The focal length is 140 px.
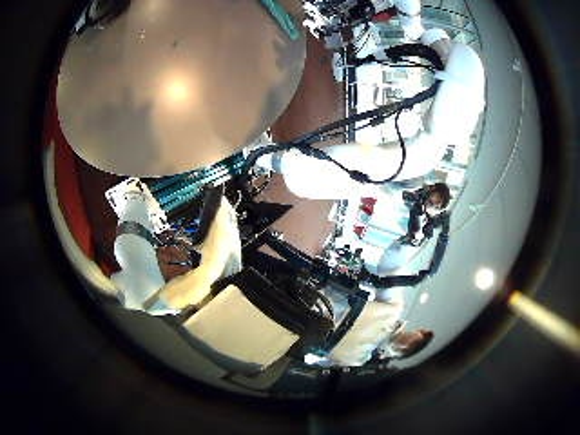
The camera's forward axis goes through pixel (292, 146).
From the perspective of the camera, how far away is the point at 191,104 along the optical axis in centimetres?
25.5

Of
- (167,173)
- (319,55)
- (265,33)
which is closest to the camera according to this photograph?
(167,173)

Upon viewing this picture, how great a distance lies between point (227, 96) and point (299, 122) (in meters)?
1.504

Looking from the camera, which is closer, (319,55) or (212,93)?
(212,93)

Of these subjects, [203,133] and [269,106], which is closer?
[203,133]

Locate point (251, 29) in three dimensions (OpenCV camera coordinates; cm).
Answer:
(-12.2, -34.6, 31.3)

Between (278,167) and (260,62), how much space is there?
1.053 ft

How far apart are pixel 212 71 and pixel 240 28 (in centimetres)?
15.8

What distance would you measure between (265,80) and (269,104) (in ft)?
0.247

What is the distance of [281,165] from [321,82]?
204.5 cm

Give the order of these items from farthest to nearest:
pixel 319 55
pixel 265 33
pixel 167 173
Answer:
pixel 319 55, pixel 265 33, pixel 167 173

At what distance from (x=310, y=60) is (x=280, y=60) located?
1644 millimetres

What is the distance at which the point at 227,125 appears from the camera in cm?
33.6

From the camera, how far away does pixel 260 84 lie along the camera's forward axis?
38.4cm

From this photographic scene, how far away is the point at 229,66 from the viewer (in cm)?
30.2

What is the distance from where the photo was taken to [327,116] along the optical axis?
235.7cm

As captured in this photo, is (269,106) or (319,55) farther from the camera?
(319,55)

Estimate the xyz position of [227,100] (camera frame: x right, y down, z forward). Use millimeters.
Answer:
(-166, -120, 321)

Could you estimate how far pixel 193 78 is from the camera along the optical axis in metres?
0.244

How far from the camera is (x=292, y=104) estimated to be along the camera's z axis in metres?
1.616

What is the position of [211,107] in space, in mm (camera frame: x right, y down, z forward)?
(-195, -95, 293)

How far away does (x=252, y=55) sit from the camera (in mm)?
343

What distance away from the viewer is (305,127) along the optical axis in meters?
1.898
